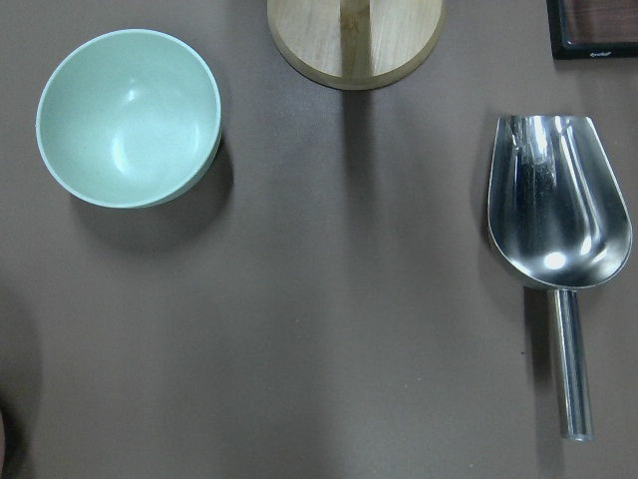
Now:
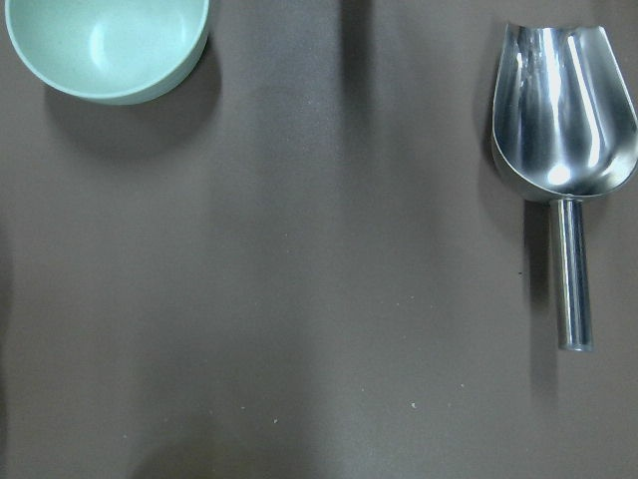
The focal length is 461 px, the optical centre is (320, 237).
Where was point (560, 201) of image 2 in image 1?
[556, 291]
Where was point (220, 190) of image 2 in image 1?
[234, 279]
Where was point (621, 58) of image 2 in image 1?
[611, 141]
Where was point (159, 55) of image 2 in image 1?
[175, 154]
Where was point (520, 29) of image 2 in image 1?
[512, 118]
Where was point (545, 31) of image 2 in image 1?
[536, 119]
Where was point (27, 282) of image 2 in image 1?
[55, 372]
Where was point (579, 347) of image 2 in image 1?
[580, 437]
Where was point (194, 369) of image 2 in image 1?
[213, 454]
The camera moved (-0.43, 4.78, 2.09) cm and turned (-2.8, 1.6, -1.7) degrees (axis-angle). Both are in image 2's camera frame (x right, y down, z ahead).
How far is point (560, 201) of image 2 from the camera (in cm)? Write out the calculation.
Same point in image 1: (556, 291)
Lens distortion: small
Without the rotation = (556, 291) rotated by (2.8, -1.6, 1.7) degrees = (538, 274)
Disparity in y = 274 − 201 = 73 px
Pixels from centre = 274 − 237 = 37 px
Depth = (focal length × move down − pixels from centre × move ahead) ÷ disparity = (461 × 4.78 − 37 × 2.09) ÷ 73 = (2203.58 − 77.33) ÷ 73 = 2126.25 ÷ 73 = 29.1 cm
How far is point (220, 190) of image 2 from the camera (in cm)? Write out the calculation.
Same point in image 1: (234, 279)
Lens distortion: small
Without the rotation = (234, 279) rotated by (2.8, -1.6, 1.7) degrees = (220, 254)
Disparity in y = 254 − 190 = 64 px
Pixels from centre = 254 − 237 = 17 px
Depth = (focal length × move down − pixels from centre × move ahead) ÷ disparity = (461 × 4.78 − 17 × 2.09) ÷ 64 = (2203.58 − 35.53) ÷ 64 = 2168.05 ÷ 64 = 33.9 cm
